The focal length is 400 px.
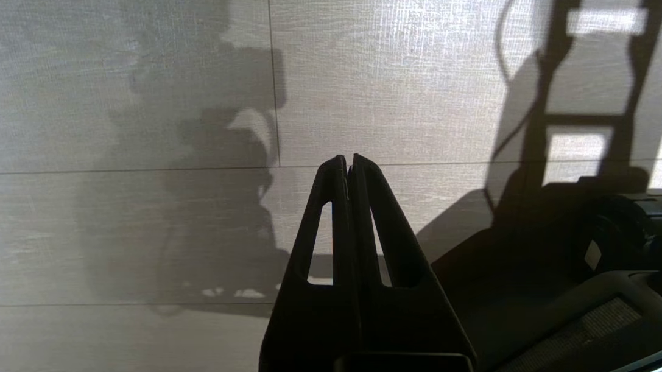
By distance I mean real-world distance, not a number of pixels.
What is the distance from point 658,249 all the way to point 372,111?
292 millimetres

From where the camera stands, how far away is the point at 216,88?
0.41 meters

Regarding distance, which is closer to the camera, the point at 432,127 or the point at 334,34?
the point at 334,34

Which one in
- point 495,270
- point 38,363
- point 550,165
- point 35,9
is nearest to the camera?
point 35,9

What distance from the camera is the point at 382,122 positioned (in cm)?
43.1

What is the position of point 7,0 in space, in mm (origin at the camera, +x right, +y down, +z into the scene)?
(-319, -182, 373)

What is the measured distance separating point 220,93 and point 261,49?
6.4 centimetres

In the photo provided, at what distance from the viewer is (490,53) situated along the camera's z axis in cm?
40.4

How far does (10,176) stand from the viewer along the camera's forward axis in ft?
1.48

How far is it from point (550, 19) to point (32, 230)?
63.6 cm

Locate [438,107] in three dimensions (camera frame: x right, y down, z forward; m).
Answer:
(0.114, -0.084, 0.426)

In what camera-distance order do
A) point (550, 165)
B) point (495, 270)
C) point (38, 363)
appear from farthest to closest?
point (38, 363) → point (495, 270) → point (550, 165)

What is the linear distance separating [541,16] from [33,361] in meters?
0.80

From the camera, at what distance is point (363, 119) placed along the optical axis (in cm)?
42.9

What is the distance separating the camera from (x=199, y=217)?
1.554 feet

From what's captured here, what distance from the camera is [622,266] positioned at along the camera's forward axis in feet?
1.29

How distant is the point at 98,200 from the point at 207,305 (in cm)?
19.6

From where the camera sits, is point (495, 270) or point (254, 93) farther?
point (495, 270)

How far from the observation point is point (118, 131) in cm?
42.8

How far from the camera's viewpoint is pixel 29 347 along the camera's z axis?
0.56m

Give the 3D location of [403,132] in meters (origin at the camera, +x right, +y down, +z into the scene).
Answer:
(0.078, -0.059, 0.436)

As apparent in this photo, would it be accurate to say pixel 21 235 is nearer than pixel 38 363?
Yes

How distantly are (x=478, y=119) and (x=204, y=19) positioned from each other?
30.0 cm
